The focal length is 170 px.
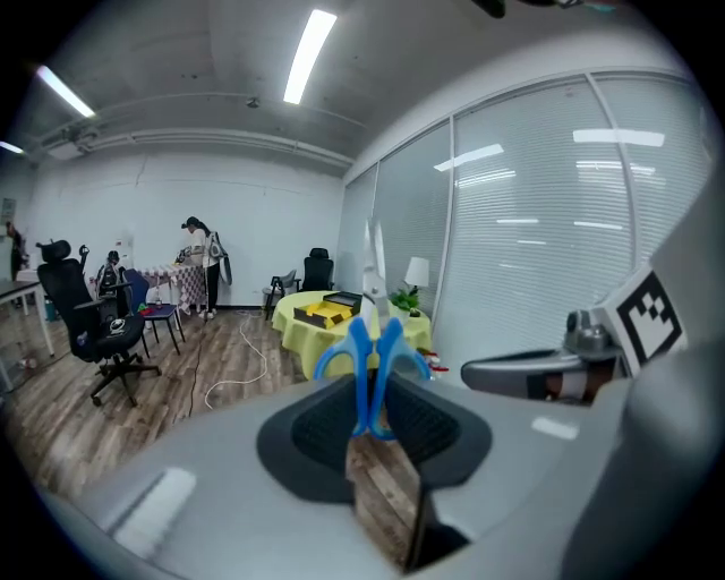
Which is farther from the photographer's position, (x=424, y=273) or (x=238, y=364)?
(x=238, y=364)

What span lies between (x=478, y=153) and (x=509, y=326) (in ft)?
3.73

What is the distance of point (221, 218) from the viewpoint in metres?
2.18

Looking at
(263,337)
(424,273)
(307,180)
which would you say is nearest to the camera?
(424,273)

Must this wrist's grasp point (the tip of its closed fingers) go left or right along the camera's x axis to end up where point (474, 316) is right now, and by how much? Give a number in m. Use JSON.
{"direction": "right", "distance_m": 0.672}

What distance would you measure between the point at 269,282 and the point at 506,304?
3.18 metres

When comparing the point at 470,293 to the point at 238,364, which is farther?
the point at 238,364

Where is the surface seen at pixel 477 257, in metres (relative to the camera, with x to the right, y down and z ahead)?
(0.698, -0.190, 0.942)

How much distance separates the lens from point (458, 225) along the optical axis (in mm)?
1056

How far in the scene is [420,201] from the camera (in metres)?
1.35

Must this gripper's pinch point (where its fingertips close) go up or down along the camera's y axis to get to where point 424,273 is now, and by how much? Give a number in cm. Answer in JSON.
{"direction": "up", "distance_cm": 14.6}

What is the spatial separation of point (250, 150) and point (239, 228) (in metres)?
1.42

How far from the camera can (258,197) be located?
240.8 centimetres

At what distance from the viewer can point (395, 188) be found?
1.64 m

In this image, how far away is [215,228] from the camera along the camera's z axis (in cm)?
217.0

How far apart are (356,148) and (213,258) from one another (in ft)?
9.58

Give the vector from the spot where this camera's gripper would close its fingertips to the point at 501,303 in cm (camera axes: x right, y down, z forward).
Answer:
(75.6, 3.0, 70.0)

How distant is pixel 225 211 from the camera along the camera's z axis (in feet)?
7.21

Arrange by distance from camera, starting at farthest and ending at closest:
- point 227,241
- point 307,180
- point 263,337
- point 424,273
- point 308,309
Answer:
point 307,180 > point 227,241 > point 263,337 > point 424,273 > point 308,309

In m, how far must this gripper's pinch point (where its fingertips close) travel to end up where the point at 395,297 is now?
0.80

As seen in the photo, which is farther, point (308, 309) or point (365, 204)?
point (365, 204)

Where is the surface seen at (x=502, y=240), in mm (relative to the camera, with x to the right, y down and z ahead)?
(781, -271, 801)

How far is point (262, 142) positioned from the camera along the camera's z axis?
6.144 ft

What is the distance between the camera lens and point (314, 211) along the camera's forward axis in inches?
113.79

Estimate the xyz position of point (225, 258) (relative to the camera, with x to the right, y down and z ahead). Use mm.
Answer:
(-2109, -447, 2158)

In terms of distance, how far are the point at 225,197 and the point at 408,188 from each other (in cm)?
282.0

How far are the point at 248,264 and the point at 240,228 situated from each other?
62.3 cm
